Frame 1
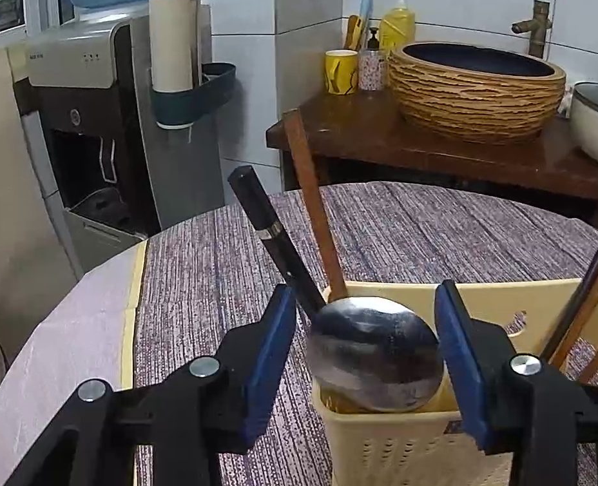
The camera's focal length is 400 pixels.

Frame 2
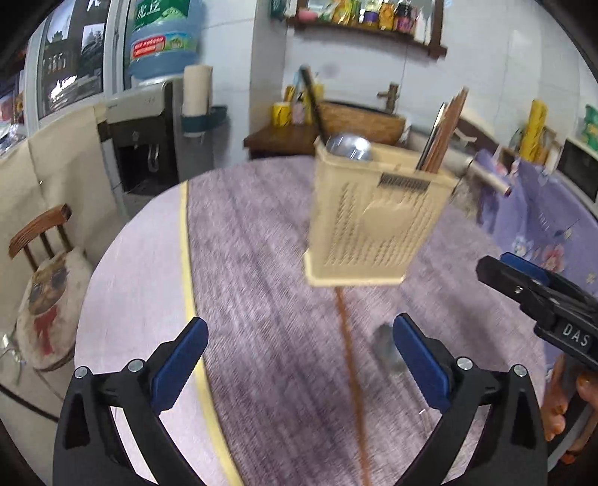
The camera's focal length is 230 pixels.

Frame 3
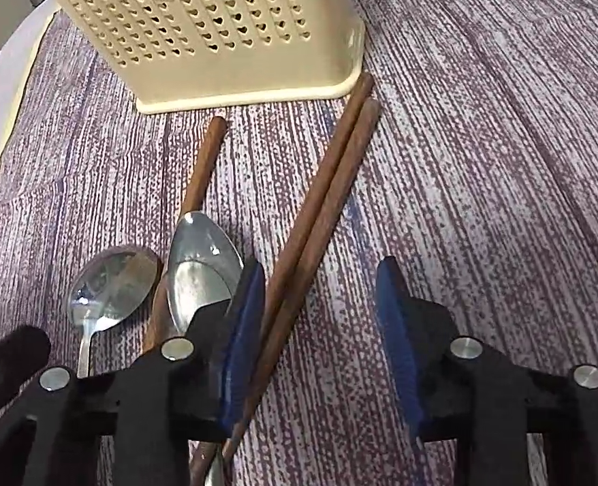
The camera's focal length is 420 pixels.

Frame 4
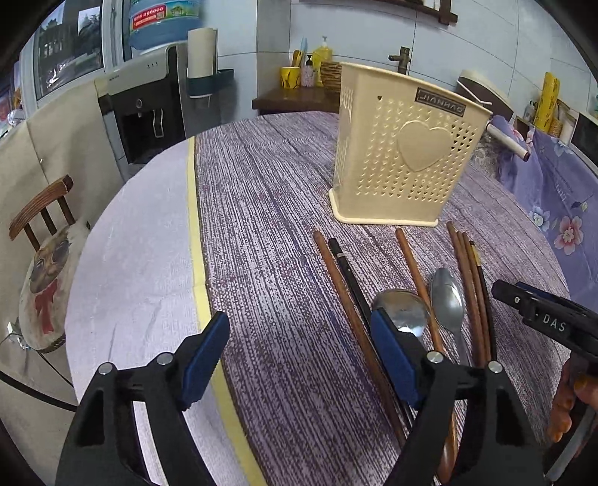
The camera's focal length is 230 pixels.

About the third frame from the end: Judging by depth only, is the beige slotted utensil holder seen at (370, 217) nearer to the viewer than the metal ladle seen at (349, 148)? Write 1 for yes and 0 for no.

0

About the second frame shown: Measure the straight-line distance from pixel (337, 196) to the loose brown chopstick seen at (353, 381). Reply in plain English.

It's about 17.2 centimetres.

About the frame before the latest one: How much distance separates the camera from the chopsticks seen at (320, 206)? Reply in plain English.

It's about 16.5 centimetres away.

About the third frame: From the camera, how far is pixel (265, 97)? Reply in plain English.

Around 19.7 centimetres.

